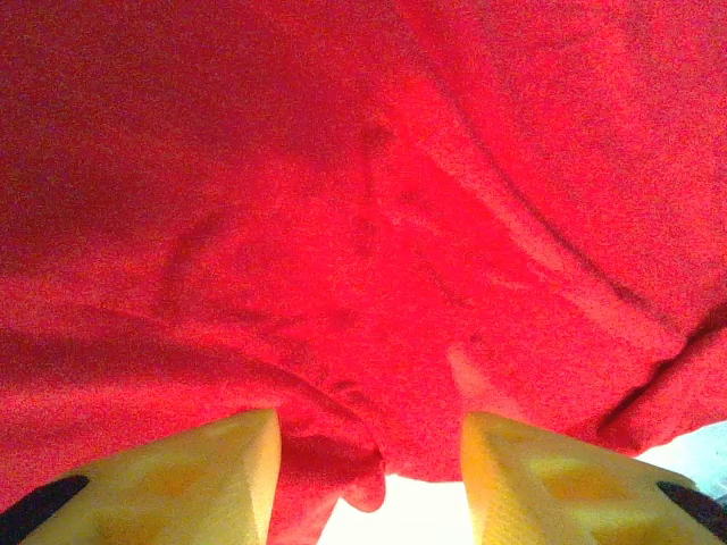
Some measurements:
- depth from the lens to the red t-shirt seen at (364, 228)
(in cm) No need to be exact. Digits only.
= 16
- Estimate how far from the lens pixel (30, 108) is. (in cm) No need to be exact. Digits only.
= 11
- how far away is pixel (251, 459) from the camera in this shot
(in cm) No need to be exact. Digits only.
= 7
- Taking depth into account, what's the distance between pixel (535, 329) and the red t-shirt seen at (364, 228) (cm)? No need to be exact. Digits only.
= 11
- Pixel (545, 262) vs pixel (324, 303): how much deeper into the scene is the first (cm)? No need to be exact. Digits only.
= 4
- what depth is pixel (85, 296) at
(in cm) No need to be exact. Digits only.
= 13
